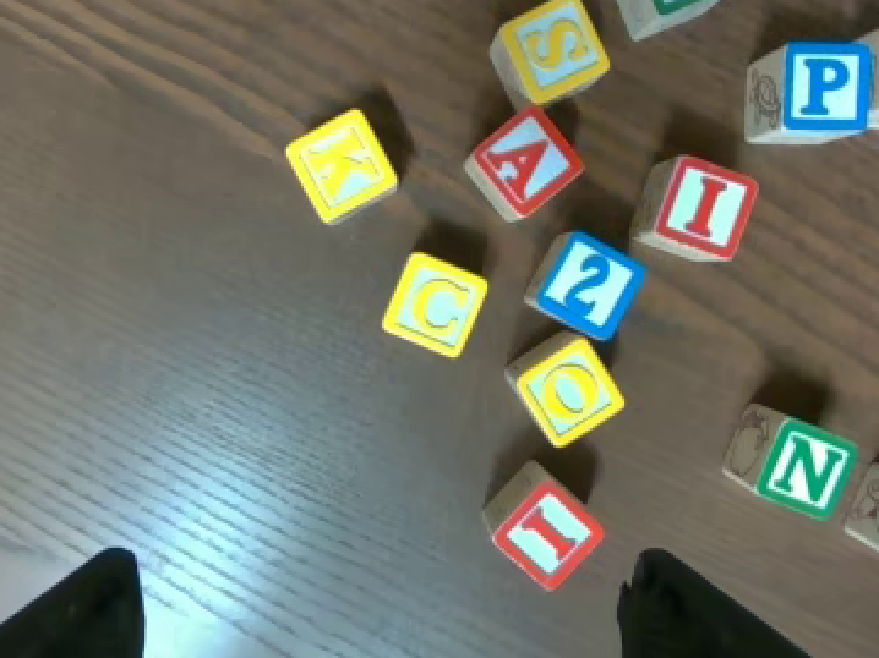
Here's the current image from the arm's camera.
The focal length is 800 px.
Prompt: If the yellow block @ [339, 160] stays put and the blue-lettered cube @ [591, 277] is nudged sideways toward it, is the blue-lettered cube @ [591, 277] nudged left or right?
Response: Left

Prompt: If a box is put right beside the yellow block @ [339, 160] on its left-hand side in the picture, is it horizontally closer to the blue-lettered cube @ [591, 277] than the yellow block @ [339, 160] is?
Response: No

Prompt: In a y-up frame laid over the photo, is the y component of the offset vector from the yellow block @ [339, 160] toward the blue-lettered cube @ [591, 277] negative or positive?
Response: Negative

Prompt: Sweeping upward from the bottom border of the picture, would the blue-lettered cube @ [591, 277] be reached after the yellow block @ [339, 160]?
Response: No

